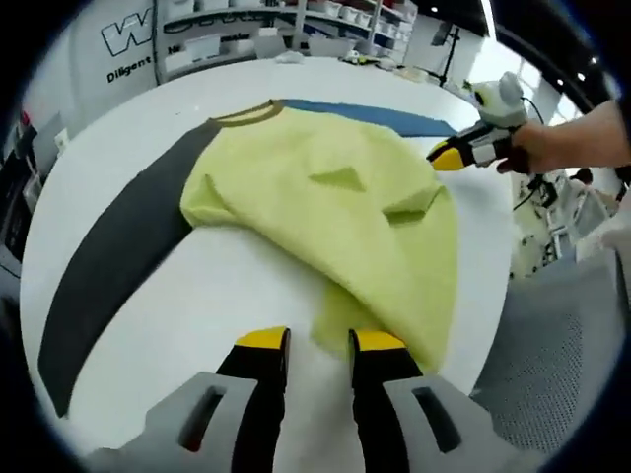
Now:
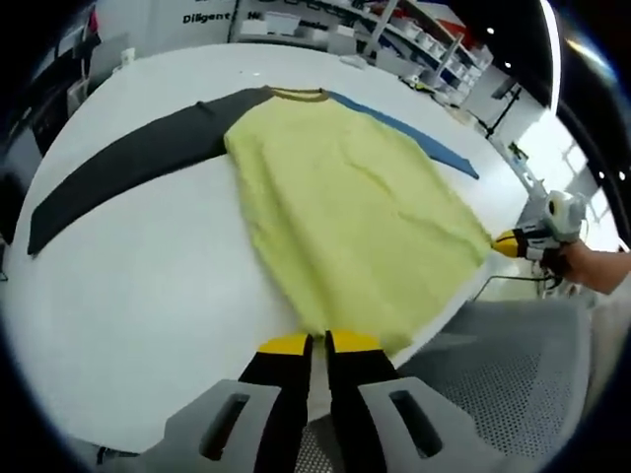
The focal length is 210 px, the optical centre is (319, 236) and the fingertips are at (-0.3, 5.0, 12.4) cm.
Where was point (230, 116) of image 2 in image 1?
[181, 172]
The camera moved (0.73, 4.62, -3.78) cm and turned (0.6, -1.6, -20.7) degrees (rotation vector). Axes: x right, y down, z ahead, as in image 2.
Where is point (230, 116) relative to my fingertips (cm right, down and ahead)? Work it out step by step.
Same point in image 1: (181, 172)
Lens distortion: too large to triangulate
Depth by eye: about 23.5 cm
Right of the camera: about -12.3 cm
Down from the camera: about -16.4 cm
From the fingertips = (right, down, depth) - fingertips = (-12.3, -16.4, 23.5) - (-0.3, 5.0, 12.4) = (-12.0, -21.4, 11.1) cm
Would the fingertips close on that exact spot? no
